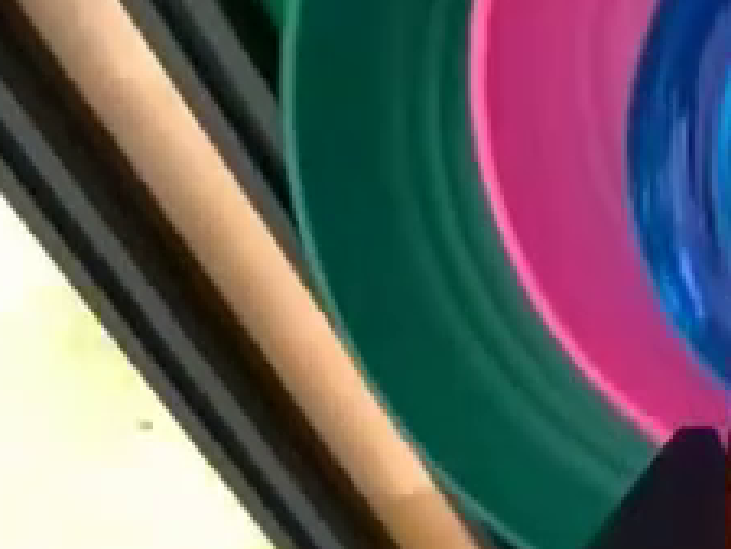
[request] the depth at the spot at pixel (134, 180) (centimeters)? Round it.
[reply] The depth is 28 cm.
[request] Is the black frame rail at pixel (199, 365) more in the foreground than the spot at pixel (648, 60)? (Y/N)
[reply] N.
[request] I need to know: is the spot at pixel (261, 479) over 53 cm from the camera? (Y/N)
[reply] N.
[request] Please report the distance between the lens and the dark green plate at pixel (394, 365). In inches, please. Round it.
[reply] About 10 in.
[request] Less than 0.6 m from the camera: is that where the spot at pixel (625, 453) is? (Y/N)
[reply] Y.
